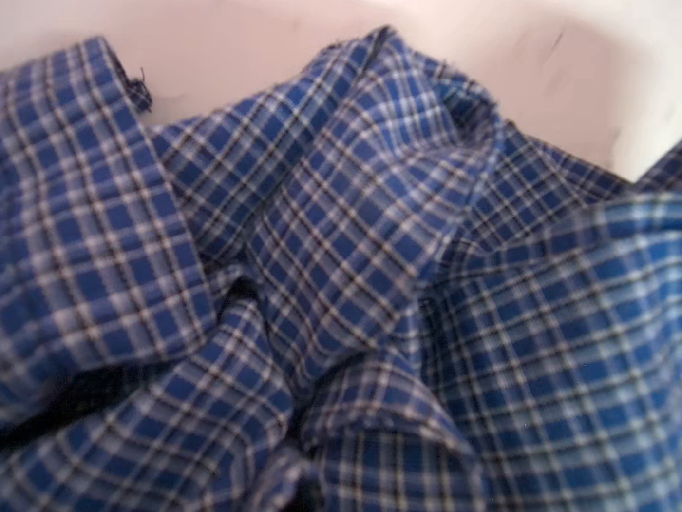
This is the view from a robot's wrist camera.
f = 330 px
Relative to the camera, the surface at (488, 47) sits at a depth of 11.6 centimetres.
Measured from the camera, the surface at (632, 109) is 12.1 centimetres away.
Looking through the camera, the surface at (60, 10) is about 10.7 centimetres away.
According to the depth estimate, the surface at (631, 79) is 12.0 centimetres from the camera.
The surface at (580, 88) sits 11.9 centimetres from the camera.
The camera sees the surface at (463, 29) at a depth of 11.5 centimetres.
